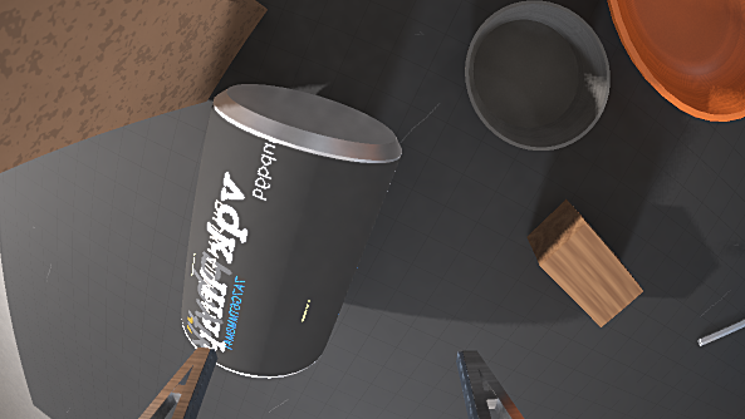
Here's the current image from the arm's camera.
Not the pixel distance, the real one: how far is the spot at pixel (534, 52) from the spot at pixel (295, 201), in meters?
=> 0.121 m
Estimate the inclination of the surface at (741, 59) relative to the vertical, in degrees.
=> 49°
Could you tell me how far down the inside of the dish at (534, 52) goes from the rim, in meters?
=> 0.023 m
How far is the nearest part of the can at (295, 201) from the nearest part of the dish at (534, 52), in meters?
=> 0.032 m
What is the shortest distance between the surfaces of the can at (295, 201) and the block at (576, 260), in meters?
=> 0.074 m
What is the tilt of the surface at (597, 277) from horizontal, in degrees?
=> 0°
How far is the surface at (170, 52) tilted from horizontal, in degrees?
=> 90°
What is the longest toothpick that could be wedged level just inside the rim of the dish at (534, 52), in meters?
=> 0.057 m
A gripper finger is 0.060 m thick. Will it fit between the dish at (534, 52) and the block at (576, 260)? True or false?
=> false
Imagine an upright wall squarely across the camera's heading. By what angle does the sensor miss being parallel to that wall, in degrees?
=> 68°
